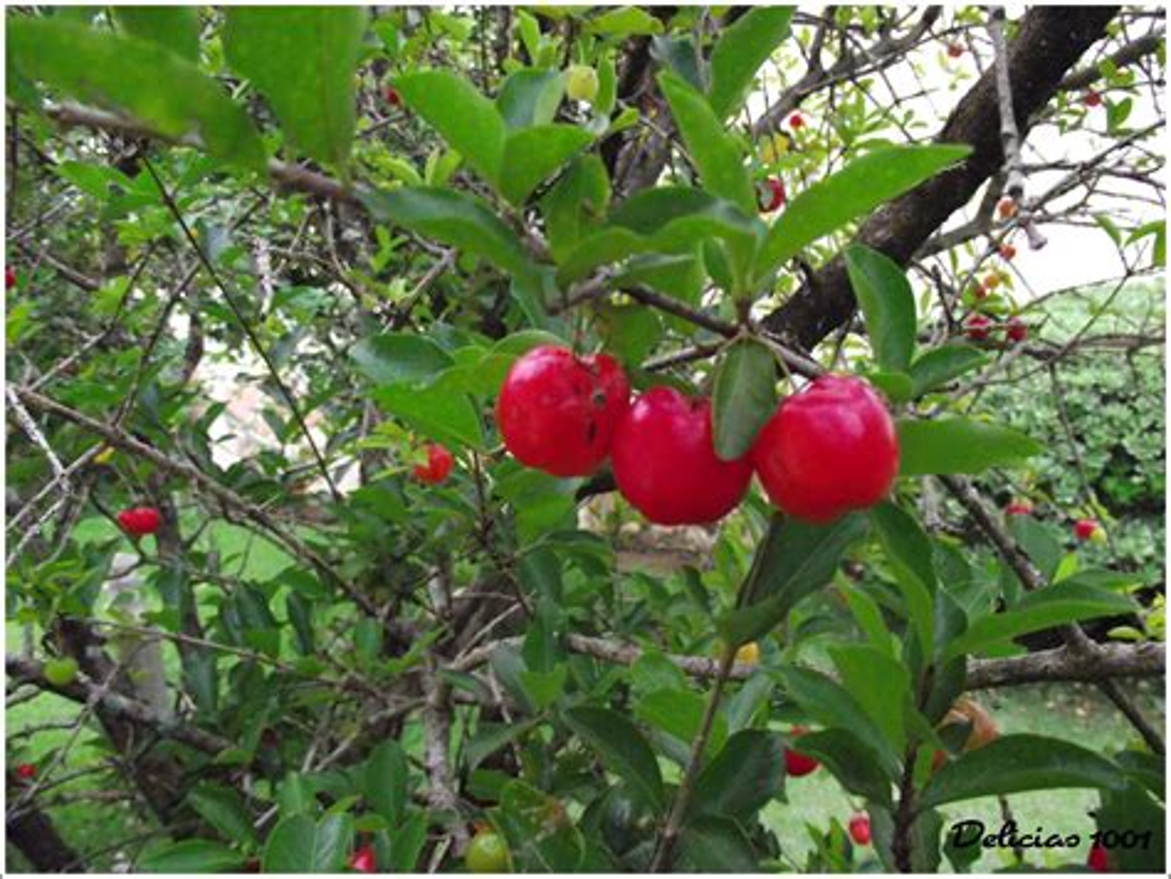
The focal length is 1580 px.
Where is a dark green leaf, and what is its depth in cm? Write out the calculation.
Position in the image: (742, 398)
Edges: (730, 460), (752, 339)
Apparent size = √((752 - 730)² + (460 - 339)²) = 123 px
Real size ≈ 1.8 cm
Distance from the camera = focal length · real size / apparent size = 1580 · 1.8 / 123 = 23.1 cm
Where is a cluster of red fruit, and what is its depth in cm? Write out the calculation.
Position in the image: (680, 450)
Edges: (497, 416), (898, 470)
Apparent size = √((898 - 497)² + (470 - 416)²) = 405 px
Real size ≈ 6.2 cm
Distance from the camera = focal length · real size / apparent size = 1580 · 6.2 / 405 = 24.2 cm
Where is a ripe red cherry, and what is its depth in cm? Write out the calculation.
Position in the image: (828, 450)
Edges: (772, 499), (880, 401)
Apparent size = √((880 - 772)² + (499 - 401)²) = 146 px
Real size ≈ 2.2 cm
Distance from the camera = focal length · real size / apparent size = 1580 · 2.2 / 146 = 23.8 cm
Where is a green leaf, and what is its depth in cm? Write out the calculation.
Position in the image: (134, 85)
Edges: (8, 28), (263, 144)
Apparent size = √((263 - 8)² + (144 - 28)²) = 280 px
Real size ≈ 3.7 cm
Distance from the camera = focal length · real size / apparent size = 1580 · 3.7 / 280 = 20.9 cm
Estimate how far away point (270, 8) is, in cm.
21.3
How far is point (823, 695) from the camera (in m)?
0.294
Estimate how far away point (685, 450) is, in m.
0.239
